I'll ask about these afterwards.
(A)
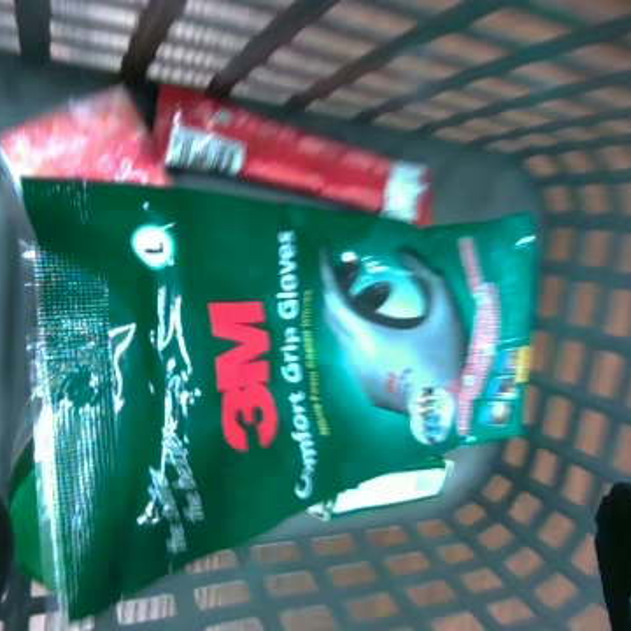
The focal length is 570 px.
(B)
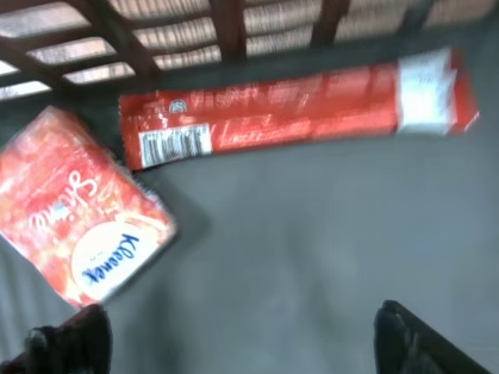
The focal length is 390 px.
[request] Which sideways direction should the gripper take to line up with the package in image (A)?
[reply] left
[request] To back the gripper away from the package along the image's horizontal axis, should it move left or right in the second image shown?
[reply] right
